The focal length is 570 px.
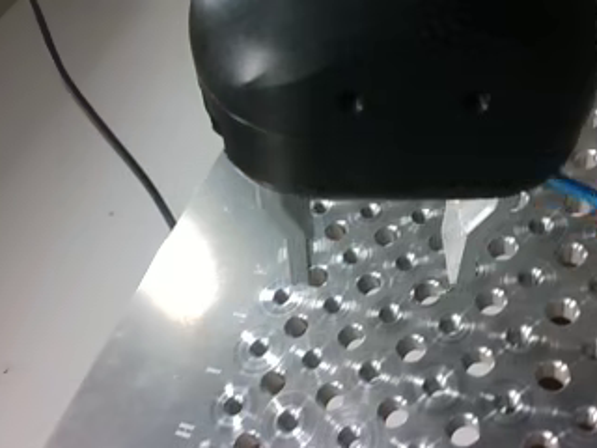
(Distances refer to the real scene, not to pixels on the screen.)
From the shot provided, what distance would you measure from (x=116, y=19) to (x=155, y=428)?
6.475 feet

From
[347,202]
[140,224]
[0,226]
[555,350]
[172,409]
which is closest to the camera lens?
[555,350]

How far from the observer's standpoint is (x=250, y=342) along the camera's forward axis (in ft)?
0.631

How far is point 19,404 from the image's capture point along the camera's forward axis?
1.110 metres

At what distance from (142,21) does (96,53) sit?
179mm

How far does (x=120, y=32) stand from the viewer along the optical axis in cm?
187.1

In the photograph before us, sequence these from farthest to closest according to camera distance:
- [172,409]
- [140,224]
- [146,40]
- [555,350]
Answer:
[146,40]
[140,224]
[172,409]
[555,350]

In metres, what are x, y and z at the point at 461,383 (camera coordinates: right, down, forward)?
(0.047, 0.046, 0.159)

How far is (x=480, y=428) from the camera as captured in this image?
0.492 ft

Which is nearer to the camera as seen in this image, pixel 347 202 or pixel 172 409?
pixel 172 409

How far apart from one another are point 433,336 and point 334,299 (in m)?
0.037

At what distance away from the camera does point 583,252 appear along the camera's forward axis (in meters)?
0.170

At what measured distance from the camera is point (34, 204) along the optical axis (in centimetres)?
146.4

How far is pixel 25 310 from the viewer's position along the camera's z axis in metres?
1.253

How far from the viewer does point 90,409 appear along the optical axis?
7.79 inches

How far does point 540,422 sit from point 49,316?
1.229 meters

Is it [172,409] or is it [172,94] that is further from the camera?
[172,94]

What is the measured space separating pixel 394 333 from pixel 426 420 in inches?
1.16

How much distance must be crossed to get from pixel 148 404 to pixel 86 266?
116.1 centimetres

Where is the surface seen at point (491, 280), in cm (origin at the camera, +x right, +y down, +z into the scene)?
(6.1, 1.8, 17.4)

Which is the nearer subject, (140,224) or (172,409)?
(172,409)

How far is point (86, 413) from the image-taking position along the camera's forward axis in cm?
19.7

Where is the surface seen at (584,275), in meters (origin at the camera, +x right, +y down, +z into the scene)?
(0.086, 0.015, 0.165)
